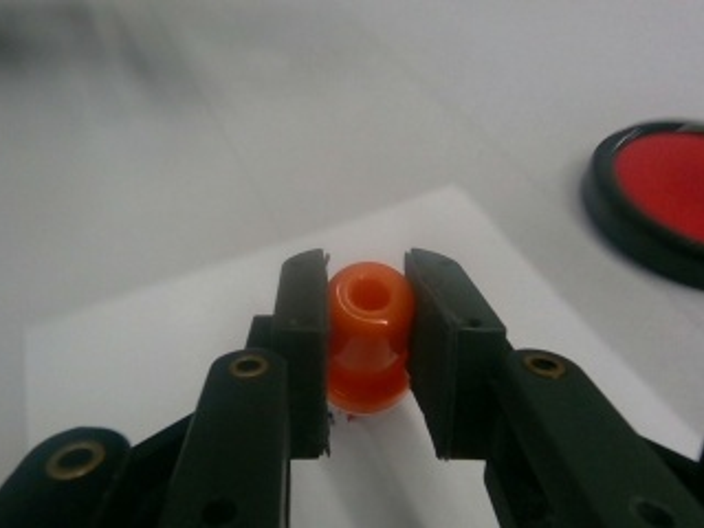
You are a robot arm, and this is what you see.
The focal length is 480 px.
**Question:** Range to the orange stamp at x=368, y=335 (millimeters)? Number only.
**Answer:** 89

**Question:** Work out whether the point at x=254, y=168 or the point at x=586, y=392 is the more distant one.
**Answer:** point at x=254, y=168

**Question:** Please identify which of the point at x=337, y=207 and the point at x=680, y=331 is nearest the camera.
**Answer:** point at x=680, y=331

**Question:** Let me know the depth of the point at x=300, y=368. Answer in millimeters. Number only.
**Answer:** 72

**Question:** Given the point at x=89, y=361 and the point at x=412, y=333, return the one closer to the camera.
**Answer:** point at x=412, y=333

